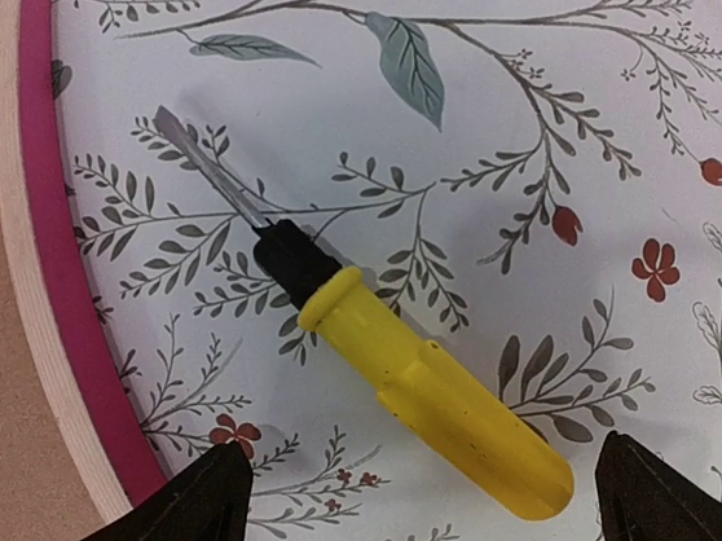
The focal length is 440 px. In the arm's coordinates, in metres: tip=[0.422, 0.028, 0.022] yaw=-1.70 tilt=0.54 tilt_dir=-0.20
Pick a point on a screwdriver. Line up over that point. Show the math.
Screwdriver: at (421, 383)
Going straight down, the gripper lands at: (419, 448)
Offset right in the image ≈ 0.000 m
Offset up in the image ≈ 0.020 m
Image right, in the arm's axes = (cos(yaw), sin(yaw)) = (cos(-1.70), sin(-1.70)) = (-0.129, -0.992)
Image up, in the arm's axes = (-sin(yaw), cos(yaw)) = (0.992, -0.129)
Move = offset right · image right + offset up · image up = 0.000 · (-0.129, -0.992) + 0.020 · (0.992, -0.129) = (0.020, -0.003) m
Target = tip + move = (0.422, 0.028) + (0.020, -0.003) = (0.442, 0.025) m
Distance to move = √(0.020² + (-0.003)²) = 0.02022 m
Lined up already (within 0.02 m)? 0.02022 ≥ 0.02, so no
